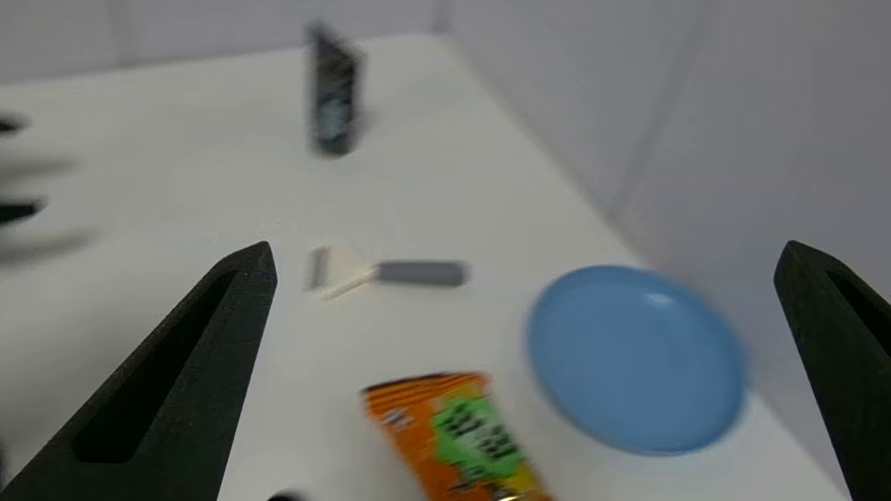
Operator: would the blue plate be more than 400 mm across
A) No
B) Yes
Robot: A)
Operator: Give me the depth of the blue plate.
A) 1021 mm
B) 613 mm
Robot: B)
